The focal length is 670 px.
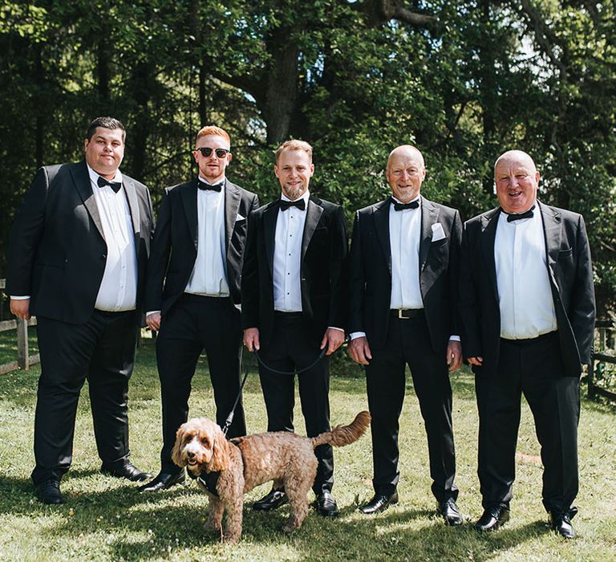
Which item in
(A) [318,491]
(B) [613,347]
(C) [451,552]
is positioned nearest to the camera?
(C) [451,552]

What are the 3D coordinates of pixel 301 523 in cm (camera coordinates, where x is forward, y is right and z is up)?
(427, -4, -154)

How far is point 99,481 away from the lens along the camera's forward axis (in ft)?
16.7

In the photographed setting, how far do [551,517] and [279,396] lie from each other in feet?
6.38

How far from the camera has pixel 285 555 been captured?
12.7 ft

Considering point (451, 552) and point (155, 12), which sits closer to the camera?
point (451, 552)

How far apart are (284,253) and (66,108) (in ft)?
45.9

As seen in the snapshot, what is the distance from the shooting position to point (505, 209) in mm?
4426

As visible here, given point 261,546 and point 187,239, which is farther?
point 187,239

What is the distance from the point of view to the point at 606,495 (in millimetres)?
5137

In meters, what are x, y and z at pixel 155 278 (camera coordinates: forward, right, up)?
(4.84, -1.10, 0.02)

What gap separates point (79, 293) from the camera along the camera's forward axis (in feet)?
15.5

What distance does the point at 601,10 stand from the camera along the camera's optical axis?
13383 mm

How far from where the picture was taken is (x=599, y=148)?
44.3 ft

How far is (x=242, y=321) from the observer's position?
4.69 m

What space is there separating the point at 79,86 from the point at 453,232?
1639cm

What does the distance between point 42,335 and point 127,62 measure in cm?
1297

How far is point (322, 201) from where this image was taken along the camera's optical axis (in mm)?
4730

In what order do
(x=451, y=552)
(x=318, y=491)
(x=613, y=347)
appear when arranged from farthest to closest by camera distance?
(x=613, y=347) → (x=318, y=491) → (x=451, y=552)

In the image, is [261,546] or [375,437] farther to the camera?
[375,437]

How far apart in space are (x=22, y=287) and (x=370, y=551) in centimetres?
295

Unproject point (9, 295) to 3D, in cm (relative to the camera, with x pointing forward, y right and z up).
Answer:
(470, -209, -10)

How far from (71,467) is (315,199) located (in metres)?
2.95
